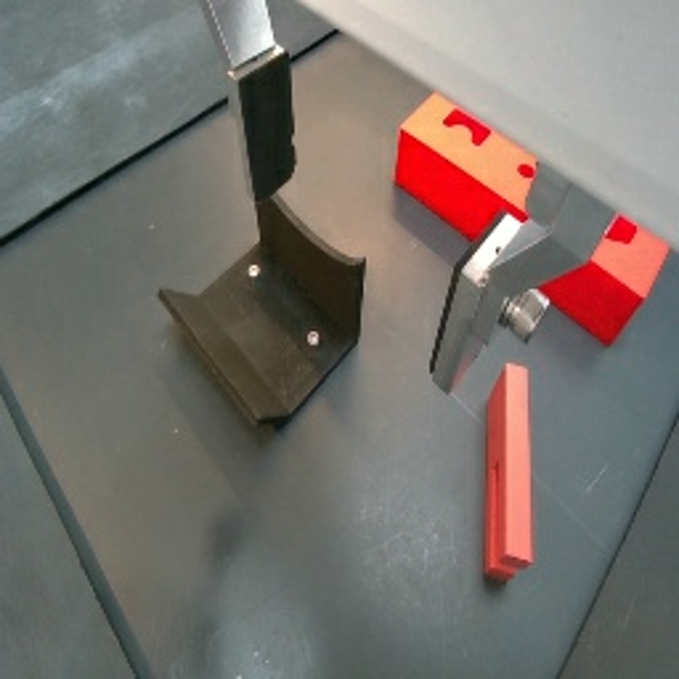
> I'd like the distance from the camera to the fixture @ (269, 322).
34.3 cm.
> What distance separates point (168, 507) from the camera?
28.3 cm.
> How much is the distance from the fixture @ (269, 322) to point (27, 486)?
18.7 cm.
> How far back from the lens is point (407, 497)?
28.8 cm.
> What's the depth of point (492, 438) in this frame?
29.5 cm.
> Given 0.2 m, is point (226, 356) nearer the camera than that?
No.
